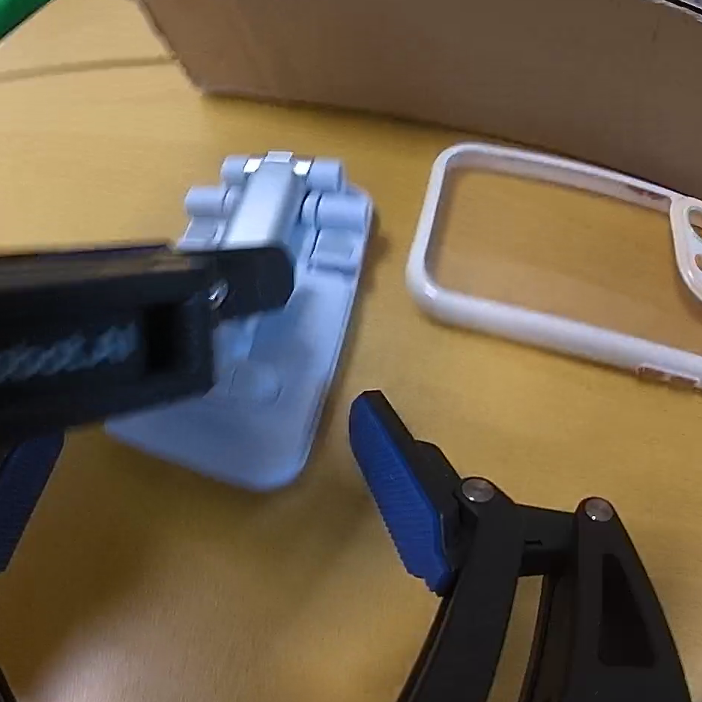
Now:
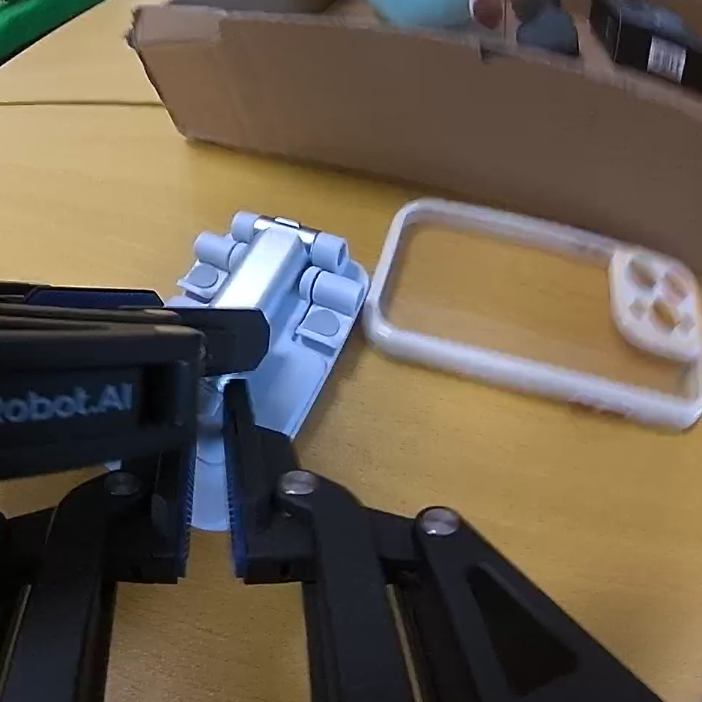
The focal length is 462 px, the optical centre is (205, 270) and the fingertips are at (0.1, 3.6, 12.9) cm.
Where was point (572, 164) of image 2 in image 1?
[626, 99]
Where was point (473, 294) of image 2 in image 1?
[526, 247]
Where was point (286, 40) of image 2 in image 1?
out of view
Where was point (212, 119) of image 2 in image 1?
[226, 67]
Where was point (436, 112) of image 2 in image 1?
[476, 42]
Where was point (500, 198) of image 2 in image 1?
[543, 141]
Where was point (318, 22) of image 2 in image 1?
out of view
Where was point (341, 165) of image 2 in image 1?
[369, 110]
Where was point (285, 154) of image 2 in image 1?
[307, 101]
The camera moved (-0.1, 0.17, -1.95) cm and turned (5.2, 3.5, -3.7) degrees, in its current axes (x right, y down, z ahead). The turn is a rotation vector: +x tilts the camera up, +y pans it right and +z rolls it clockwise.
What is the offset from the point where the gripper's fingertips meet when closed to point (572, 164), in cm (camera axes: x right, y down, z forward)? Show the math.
Match in image 1: (626, 99)
Lens distortion: too large to triangulate
Depth ≈ 13.2 cm
Right of the camera ≈ 14.1 cm
Down from the camera ≈ -4.1 cm
From the fingertips = (right, down, depth) - fingertips = (14.1, -4.1, 13.2) - (0.1, 3.6, 12.9) = (14.0, -7.7, 0.3) cm
Is that point where the fingertips would close? no
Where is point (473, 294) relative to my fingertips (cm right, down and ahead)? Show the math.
Match in image 1: (526, 247)
Lens distortion: too large to triangulate
Depth ≈ 15.5 cm
Right of the camera ≈ 10.2 cm
Down from the camera ≈ 0.9 cm
From the fingertips = (right, down, depth) - fingertips = (10.2, 0.9, 15.5) - (0.1, 3.6, 12.9) = (10.1, -2.7, 2.6) cm
Is that point where the fingertips would close? no
